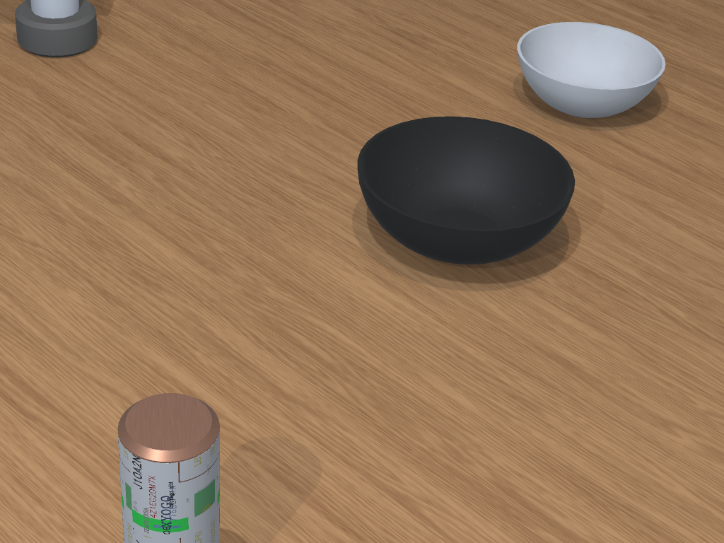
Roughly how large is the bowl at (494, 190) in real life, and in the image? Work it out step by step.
Physical size: about 16.6 cm
Edge pixels: (361, 190), (573, 190)
Size in the image = 573 - 361 = 212 px
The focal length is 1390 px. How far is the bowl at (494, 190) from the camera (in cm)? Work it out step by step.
Depth = focal length * physical size / size in the image = 1390 * 16.6 / 212 = 108.8 cm
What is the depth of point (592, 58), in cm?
135.5
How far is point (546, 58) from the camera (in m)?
1.345
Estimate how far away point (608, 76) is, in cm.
134.8
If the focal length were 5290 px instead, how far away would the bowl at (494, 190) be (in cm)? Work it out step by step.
Depth = focal length * physical size / size in the image = 5290 * 16.6 / 212 = 414.2 cm
